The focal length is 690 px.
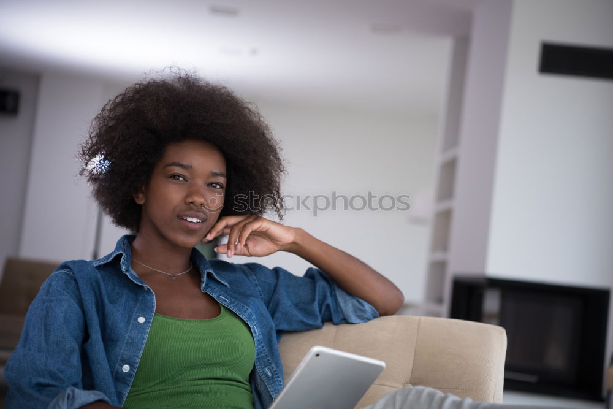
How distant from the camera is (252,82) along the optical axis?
23.3 feet

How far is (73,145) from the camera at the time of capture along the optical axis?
765cm

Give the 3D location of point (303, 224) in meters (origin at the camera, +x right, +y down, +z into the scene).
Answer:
(-0.04, 0.22, 7.38)

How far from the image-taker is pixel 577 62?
12.8 ft

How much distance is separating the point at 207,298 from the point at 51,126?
259 inches

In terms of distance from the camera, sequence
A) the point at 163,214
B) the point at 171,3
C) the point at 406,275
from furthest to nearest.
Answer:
the point at 406,275 → the point at 171,3 → the point at 163,214

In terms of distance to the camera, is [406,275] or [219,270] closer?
[219,270]

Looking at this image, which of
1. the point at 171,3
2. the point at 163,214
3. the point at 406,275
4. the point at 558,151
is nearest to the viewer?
the point at 163,214

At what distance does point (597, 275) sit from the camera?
3795 mm

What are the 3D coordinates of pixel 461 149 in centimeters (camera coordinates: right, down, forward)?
(100, -36, 449)

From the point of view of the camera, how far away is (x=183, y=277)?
1637 mm

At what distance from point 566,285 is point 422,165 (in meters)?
4.03

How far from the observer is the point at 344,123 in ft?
25.5

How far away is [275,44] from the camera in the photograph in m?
5.80

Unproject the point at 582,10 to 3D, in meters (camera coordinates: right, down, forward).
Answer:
(1.56, -1.10, 3.94)

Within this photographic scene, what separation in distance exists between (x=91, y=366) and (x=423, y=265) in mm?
6471

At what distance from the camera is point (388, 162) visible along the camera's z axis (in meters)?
7.71

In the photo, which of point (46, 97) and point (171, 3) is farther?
point (46, 97)

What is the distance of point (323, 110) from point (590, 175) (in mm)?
4272

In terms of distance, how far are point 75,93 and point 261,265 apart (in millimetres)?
6505

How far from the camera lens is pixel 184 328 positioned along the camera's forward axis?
1.46 meters

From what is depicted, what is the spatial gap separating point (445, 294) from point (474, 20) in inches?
71.3
